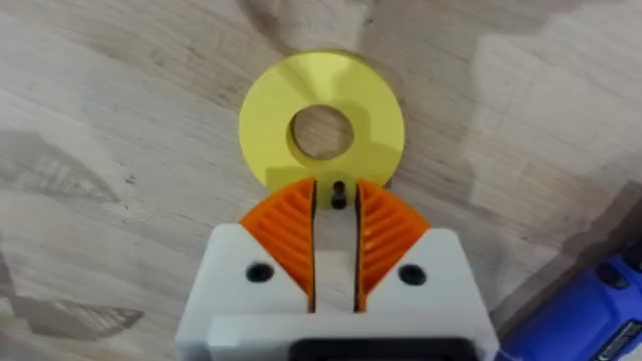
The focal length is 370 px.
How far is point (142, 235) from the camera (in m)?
0.256
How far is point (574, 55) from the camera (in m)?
0.188
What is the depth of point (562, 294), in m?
0.227
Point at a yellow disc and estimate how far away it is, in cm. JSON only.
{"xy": [317, 78], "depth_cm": 18.6}
